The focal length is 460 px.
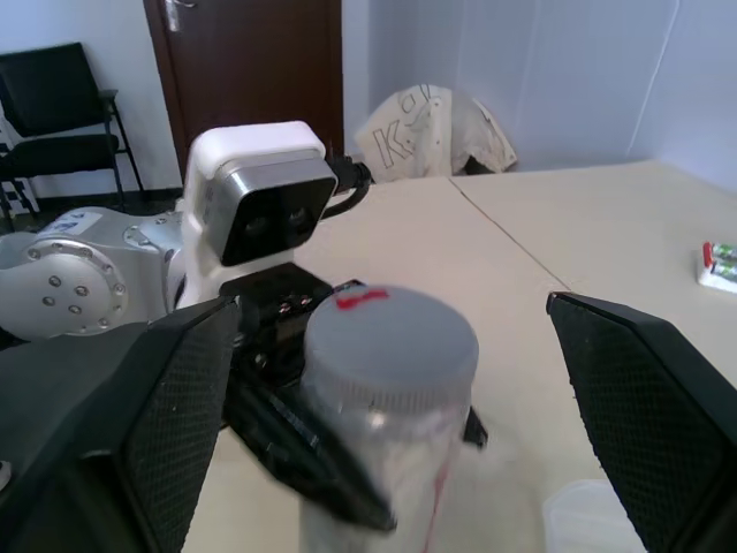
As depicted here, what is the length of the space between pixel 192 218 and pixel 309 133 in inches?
2.15

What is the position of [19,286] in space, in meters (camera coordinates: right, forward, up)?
(-0.165, 0.216, -0.006)

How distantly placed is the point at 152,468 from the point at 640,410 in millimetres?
72

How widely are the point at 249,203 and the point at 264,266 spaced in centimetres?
5.5

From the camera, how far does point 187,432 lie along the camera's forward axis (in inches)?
2.81

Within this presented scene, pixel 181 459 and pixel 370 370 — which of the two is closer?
pixel 181 459

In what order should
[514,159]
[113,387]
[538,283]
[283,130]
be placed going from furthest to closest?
[514,159]
[538,283]
[283,130]
[113,387]

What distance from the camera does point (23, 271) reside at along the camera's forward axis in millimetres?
214

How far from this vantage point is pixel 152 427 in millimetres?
61

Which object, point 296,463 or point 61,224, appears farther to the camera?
point 61,224

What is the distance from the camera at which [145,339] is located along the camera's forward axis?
0.240 ft

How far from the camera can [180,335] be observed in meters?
0.073

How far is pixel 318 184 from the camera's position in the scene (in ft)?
0.533

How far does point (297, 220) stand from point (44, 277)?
0.137 m

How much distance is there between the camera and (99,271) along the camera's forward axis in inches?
8.73

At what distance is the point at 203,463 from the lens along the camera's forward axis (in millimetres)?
78

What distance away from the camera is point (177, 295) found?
23.1cm

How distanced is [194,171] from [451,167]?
110.2 cm

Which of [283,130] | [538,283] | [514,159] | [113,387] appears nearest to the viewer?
[113,387]

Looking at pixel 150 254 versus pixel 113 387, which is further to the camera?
pixel 150 254

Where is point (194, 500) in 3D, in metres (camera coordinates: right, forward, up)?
(-0.028, 0.074, -0.037)

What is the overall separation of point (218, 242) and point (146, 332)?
0.093 meters

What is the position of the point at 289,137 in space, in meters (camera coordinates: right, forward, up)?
(-0.026, 0.162, 0.049)
